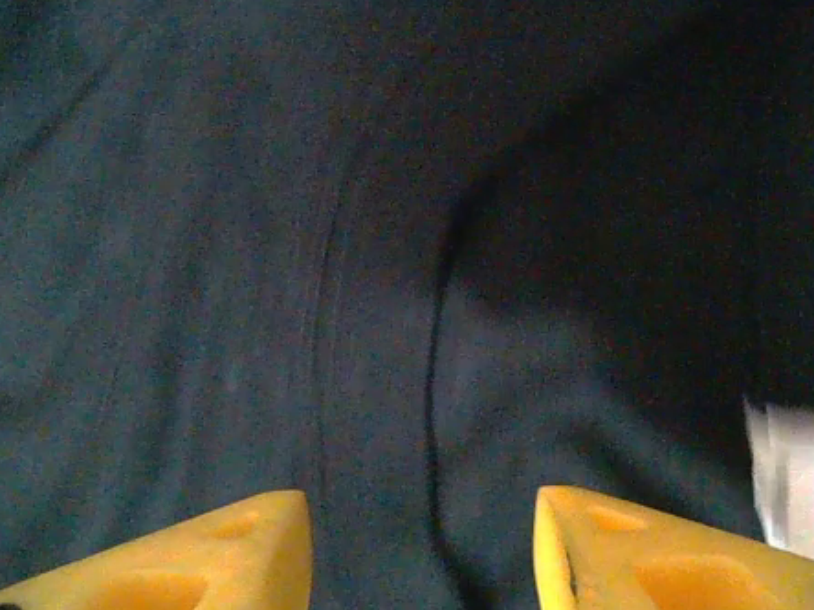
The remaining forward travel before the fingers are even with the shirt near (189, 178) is 6 centimetres.
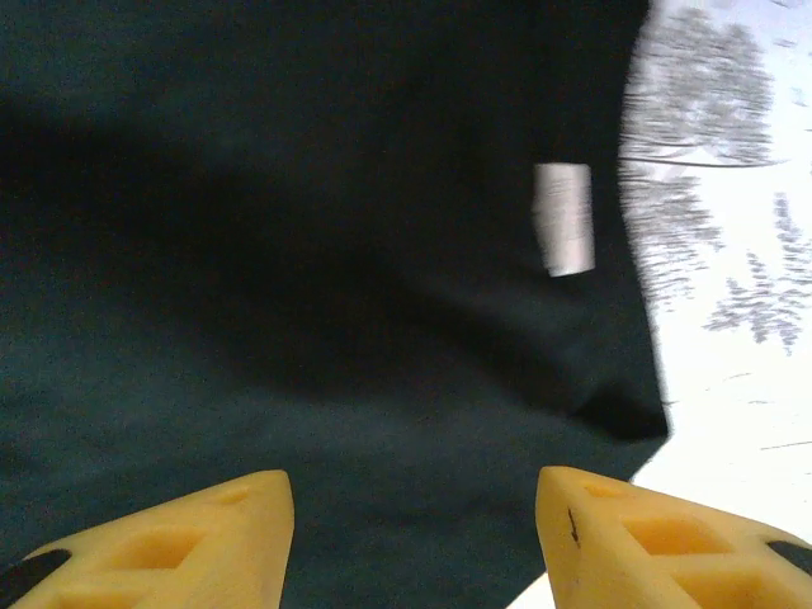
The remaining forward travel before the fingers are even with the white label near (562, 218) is 9 centimetres.
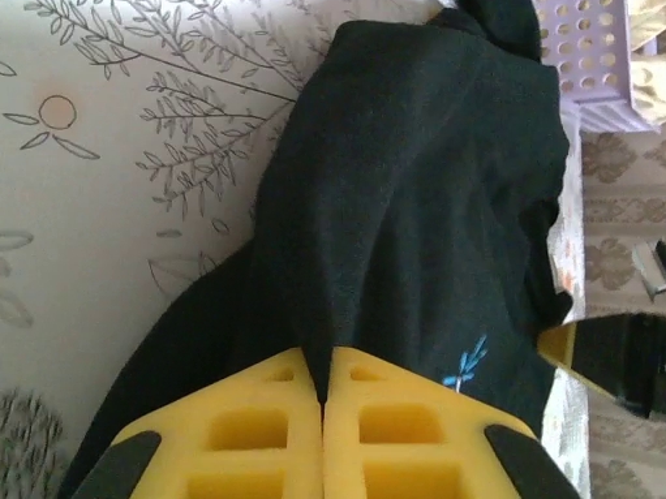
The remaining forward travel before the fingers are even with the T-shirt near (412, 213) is 12 centimetres.
